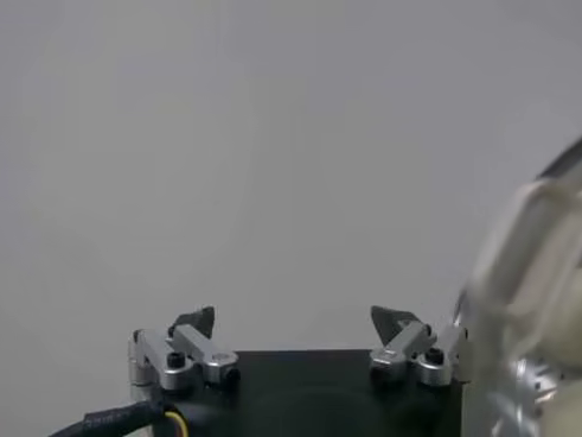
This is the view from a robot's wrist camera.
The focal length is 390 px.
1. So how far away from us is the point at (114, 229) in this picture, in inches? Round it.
23 in, roughly.
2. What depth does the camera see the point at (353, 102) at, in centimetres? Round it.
About 57 cm.
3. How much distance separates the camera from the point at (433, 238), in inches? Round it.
The point at (433, 238) sits about 22 in away.
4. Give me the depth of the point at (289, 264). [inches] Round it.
It's 22 in away.
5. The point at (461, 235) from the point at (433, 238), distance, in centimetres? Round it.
4 cm or so.
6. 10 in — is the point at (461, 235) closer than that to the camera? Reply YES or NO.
NO
